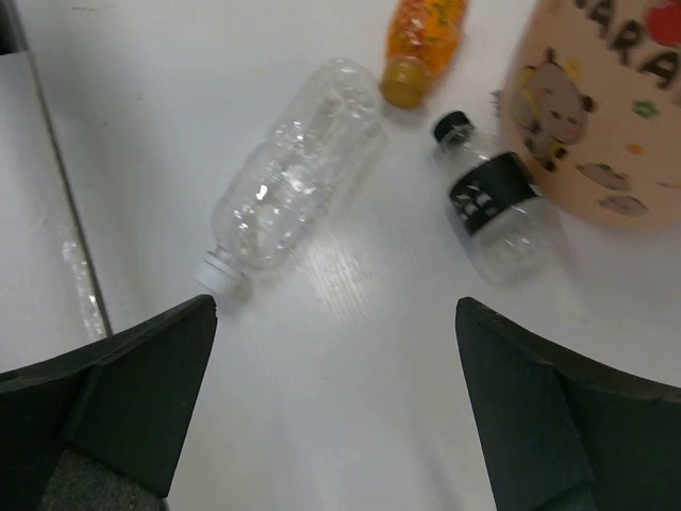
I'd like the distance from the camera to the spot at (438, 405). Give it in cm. 31.0 centimeters
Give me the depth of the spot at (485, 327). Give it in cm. 11.6 centimeters
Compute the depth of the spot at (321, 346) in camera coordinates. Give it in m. 0.323 meters
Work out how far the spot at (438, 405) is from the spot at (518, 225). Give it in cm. 14.4 centimeters
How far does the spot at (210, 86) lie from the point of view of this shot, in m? 0.392 meters
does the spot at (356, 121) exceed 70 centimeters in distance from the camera no
